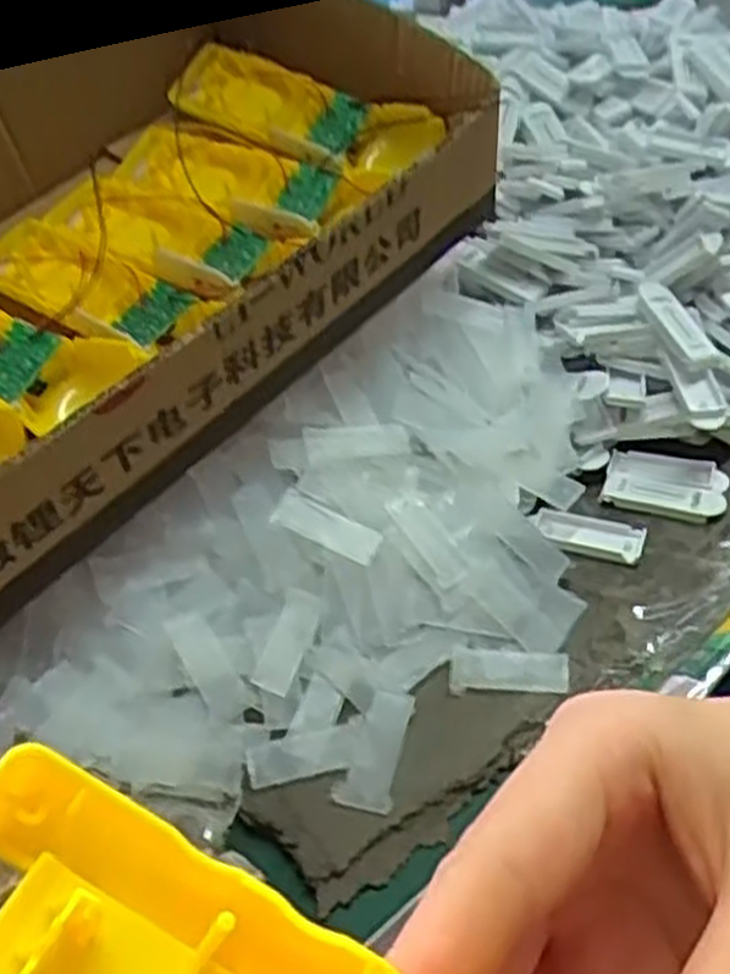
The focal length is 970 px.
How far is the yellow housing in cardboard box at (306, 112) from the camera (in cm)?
50.5
